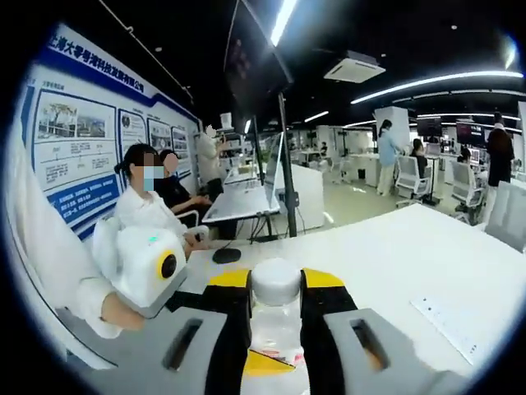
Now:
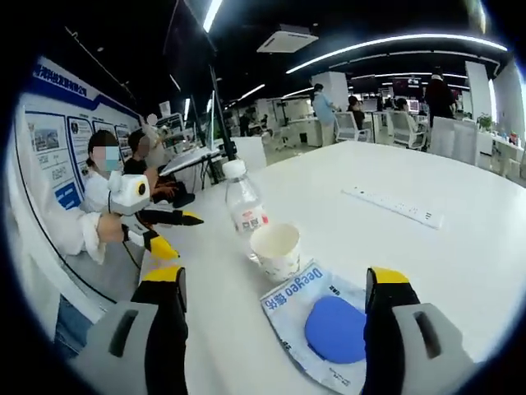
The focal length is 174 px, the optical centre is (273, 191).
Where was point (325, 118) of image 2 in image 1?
[386, 159]
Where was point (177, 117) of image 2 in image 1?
[237, 130]
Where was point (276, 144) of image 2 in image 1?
[334, 177]
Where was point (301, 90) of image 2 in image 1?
[363, 122]
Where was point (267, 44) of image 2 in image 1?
[334, 71]
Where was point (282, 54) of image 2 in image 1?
[348, 83]
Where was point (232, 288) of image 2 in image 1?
out of view
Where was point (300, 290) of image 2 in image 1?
out of view
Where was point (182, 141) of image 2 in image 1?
[240, 155]
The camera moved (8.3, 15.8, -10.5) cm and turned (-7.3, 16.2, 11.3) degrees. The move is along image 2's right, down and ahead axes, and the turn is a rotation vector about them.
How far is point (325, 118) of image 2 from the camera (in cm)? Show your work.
Same point in image 1: (386, 159)
Lens distortion: too large to triangulate
Depth by eye ~ 338.6 cm
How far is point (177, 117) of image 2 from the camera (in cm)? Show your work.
Same point in image 1: (237, 130)
Lens distortion: too large to triangulate
Depth by eye ~ 411.7 cm
